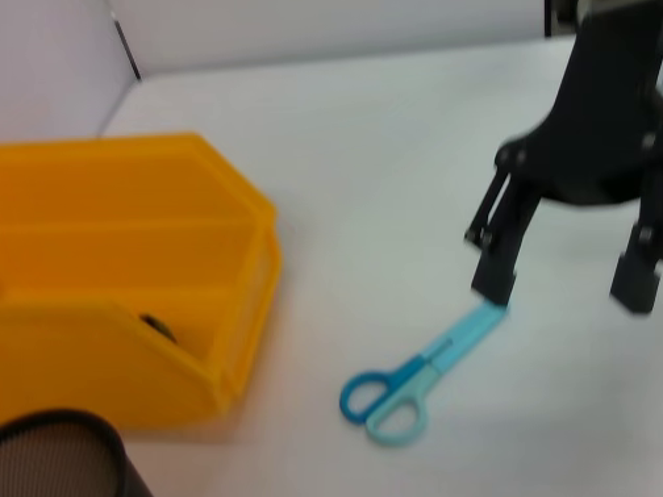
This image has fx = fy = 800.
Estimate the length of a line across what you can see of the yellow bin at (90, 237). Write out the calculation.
Physical size ≈ 16.4 cm
Opposite edges: (120, 140), (120, 426)
Size in the image = 426 - 140 = 286 px
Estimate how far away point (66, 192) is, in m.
0.493
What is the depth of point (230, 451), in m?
0.438
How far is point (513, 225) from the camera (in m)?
0.361
